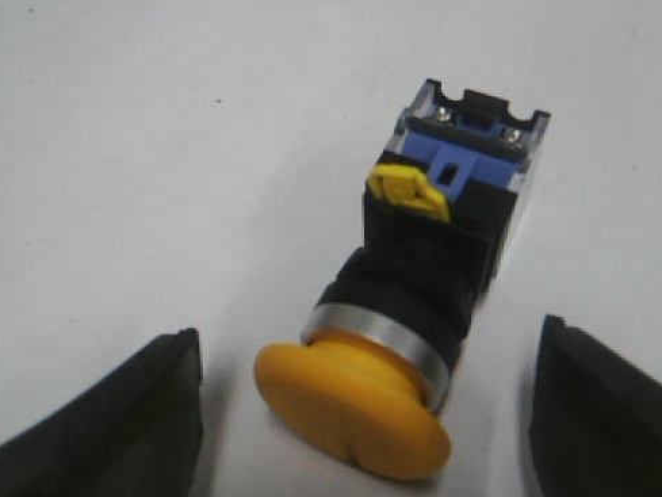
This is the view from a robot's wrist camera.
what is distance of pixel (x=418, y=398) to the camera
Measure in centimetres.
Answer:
Depth: 11.8 cm.
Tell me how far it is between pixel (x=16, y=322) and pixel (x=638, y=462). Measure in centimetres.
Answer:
Just about 13.8 cm.
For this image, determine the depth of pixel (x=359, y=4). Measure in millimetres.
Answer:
Roughly 222 mm from the viewpoint.
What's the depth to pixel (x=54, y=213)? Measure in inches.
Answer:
Depth: 7.1 in.
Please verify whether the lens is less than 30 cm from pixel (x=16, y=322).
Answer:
Yes.
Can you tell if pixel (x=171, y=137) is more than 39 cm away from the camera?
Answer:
No.
